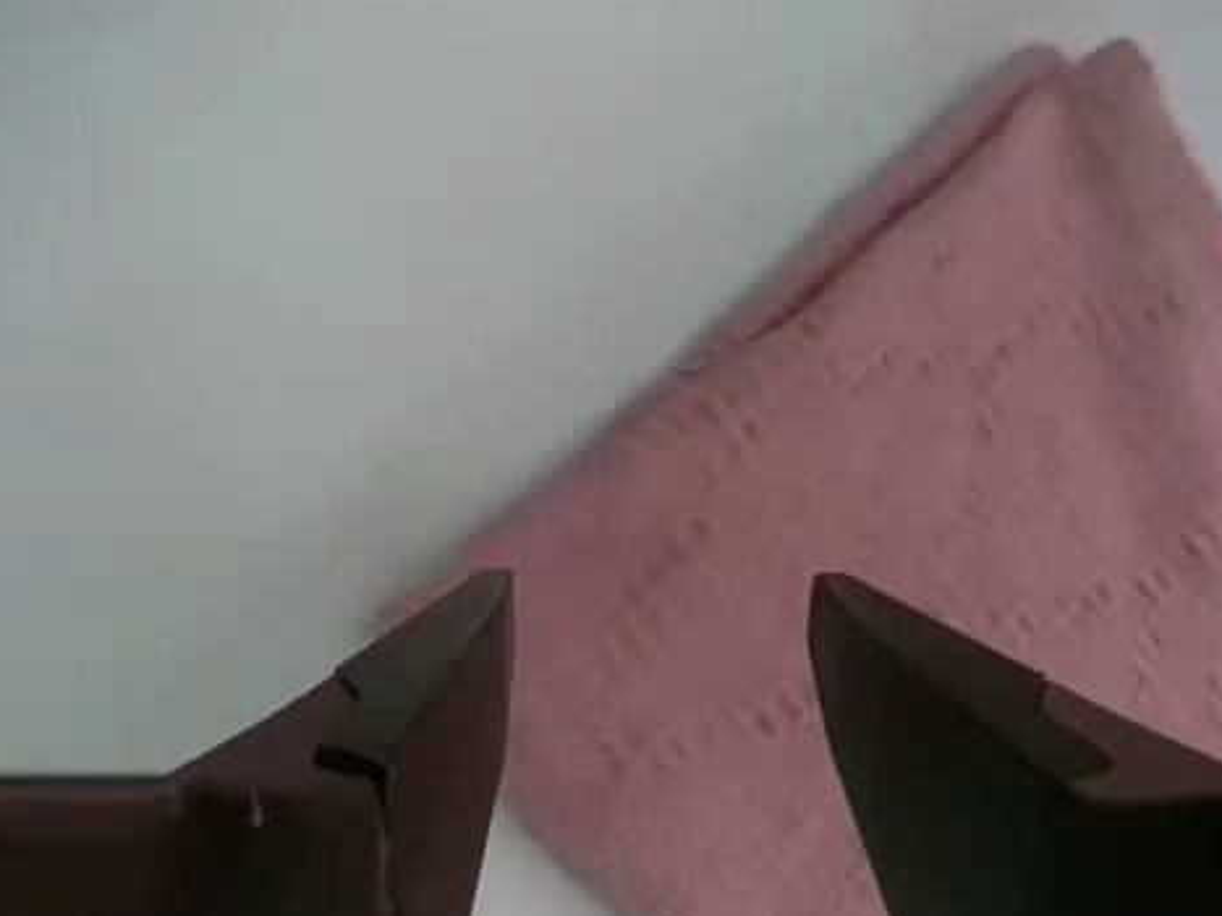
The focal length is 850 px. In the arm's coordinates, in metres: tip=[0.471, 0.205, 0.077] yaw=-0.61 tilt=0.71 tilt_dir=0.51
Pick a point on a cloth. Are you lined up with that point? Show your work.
Cloth: at (995, 420)
Going straight down, the gripper lands at: (505, 639)
Error right in the image ~ 0.129 m
Error up in the image ~ 0.060 m
Image right, in the arm's axes = (cos(yaw), sin(yaw)) = (cos(-0.61), sin(-0.61)) = (0.820, -0.573)
Image up, in the arm's axes = (-sin(yaw), cos(yaw)) = (0.573, 0.820)
Move = error right * image right + error up * image up = 0.129 * (0.820, -0.573) + 0.060 * (0.573, 0.820) = (0.140, -0.025) m
New position = tip + move = (0.471, 0.205) + (0.140, -0.025) = (0.611, 0.180) m
Length of the move = sqrt(0.140**2 + (-0.025)**2) = 0.142 m
Lined up (within 0.02 m)? 0.142 >= 0.02, so no
